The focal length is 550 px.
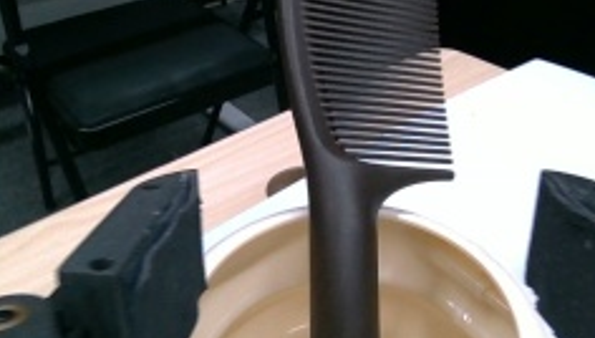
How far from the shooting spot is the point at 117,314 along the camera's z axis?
0.071 meters

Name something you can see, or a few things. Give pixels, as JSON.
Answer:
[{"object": "comb", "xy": [351, 160]}]

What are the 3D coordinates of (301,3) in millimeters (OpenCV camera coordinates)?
(1, -33, 112)

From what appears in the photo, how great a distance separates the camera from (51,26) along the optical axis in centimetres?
106.8

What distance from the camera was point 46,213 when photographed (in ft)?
4.268

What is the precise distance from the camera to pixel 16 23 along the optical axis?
2.551 feet

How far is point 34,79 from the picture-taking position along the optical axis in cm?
83.9

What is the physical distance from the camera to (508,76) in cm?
43.7

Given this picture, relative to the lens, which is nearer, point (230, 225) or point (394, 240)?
point (394, 240)

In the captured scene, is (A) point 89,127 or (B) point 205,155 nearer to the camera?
(B) point 205,155

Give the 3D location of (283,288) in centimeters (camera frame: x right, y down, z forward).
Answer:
(-0.4, 3.9, 17.6)

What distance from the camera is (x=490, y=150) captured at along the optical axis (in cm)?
35.5

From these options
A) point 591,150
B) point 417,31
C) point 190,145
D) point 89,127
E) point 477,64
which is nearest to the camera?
point 417,31

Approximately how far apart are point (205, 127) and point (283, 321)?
1.404m

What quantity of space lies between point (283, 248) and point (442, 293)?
0.169ft

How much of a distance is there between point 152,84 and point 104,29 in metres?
0.226

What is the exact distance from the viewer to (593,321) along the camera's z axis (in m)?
0.083

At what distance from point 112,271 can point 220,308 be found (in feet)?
0.297
